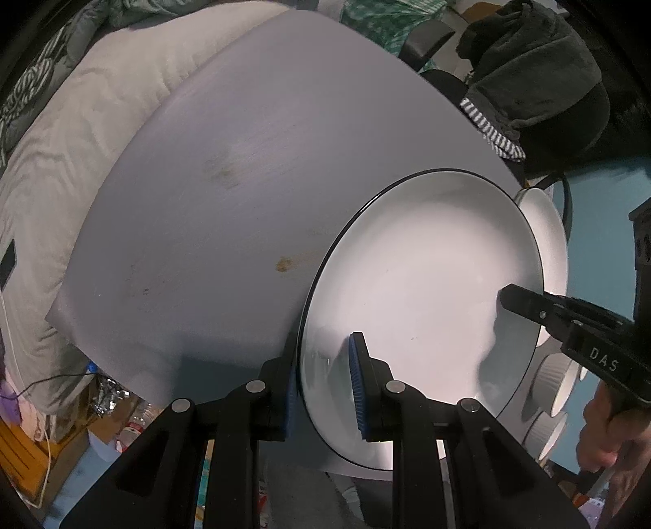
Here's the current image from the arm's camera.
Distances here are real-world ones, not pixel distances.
Distance of pixel (289, 337) relative to pixel (517, 165)? 0.802 m.
I want to know how far pixel (394, 421) is from the camera. 0.067 m.
need distance pixel (354, 134) to pixel (159, 325) 0.200 m.
Pixel (249, 331) and pixel (363, 475): which one is nearer to the camera? Pixel (249, 331).
Q: distance between pixel (394, 421) and pixel (249, 331)? 0.118 m.
Which is farther out, pixel (354, 134) or pixel (517, 165)? Pixel (517, 165).
How far is pixel (159, 325) from me, looking through this camera? 0.142 m.
